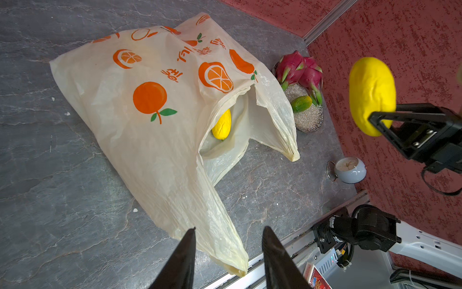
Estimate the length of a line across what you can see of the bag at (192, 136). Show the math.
Real size ≈ 31.5 cm
Opposite edges: (125, 183), (275, 79)
Size in the image = √((275 − 125)² + (183 − 79)²) = 183 px
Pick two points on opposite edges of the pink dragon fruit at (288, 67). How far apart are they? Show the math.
Real size ≈ 8.8 cm
Opposite edges: (282, 57), (297, 81)
Size in the image = √((297 − 282)² + (81 − 57)²) = 28 px
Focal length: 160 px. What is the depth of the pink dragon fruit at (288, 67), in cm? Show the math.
Depth = focal length × real size / size in the image = 160 × 8.8 / 28 = 50.3 cm
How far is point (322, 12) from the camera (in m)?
0.728
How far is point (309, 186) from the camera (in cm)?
51.5
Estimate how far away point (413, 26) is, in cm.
55.0
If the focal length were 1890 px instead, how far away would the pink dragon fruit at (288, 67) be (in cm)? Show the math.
Depth = focal length × real size / size in the image = 1890 × 8.8 / 28 = 594.0 cm
